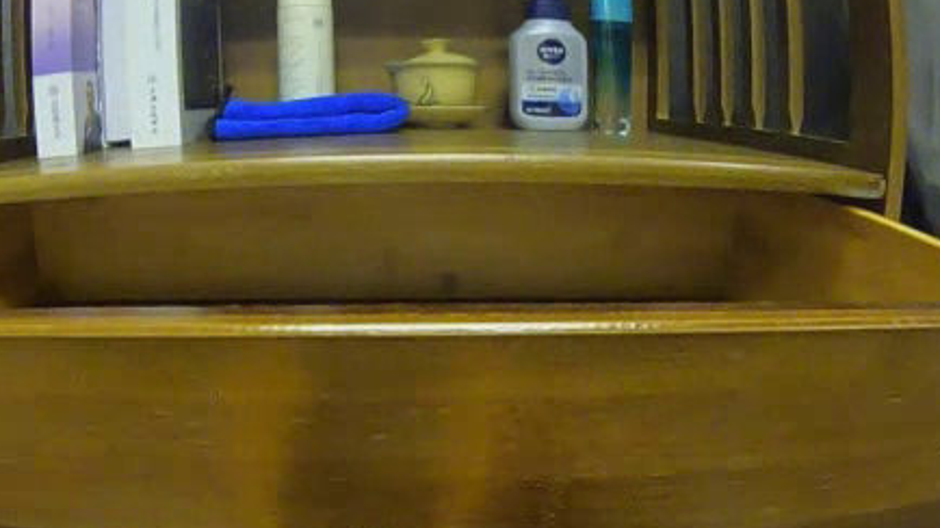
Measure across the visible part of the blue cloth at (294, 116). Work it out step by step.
Physical size ≈ 13.7 cm
Endpoints: (212, 121), (409, 110)
Size in pixels = √((409 - 212)² + (121 - 110)²) = 197 px
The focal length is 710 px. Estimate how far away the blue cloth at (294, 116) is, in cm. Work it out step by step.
Depth = focal length · physical size / size in pixels = 710 · 13.7 / 197 = 49.4 cm
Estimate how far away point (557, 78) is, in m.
0.506
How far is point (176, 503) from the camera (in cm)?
15.0
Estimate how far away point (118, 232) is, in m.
0.443
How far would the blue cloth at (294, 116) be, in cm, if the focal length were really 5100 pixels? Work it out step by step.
Depth = focal length · physical size / size in pixels = 5100 · 13.7 / 197 = 354.7 cm
